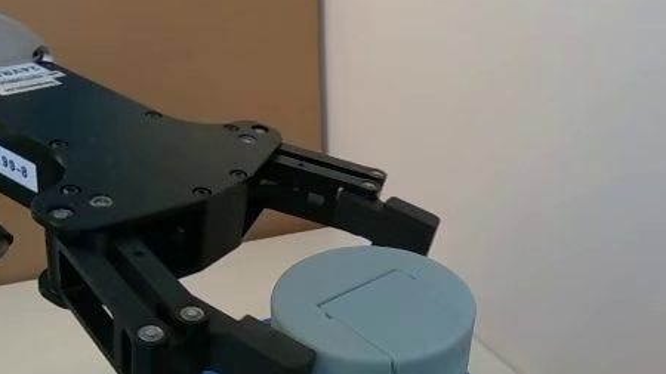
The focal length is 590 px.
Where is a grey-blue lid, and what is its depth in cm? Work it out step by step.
Position in the image: (384, 315)
Edge pixels: (274, 325), (469, 353)
Size in pixels = √((469 - 274)² + (353 - 325)²) = 197 px
Physical size ≈ 4.3 cm
Depth = focal length · physical size / size in pixels = 590 · 4.3 / 197 = 12.9 cm
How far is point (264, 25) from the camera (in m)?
0.804
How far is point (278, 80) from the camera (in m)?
0.844
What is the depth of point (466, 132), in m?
0.594
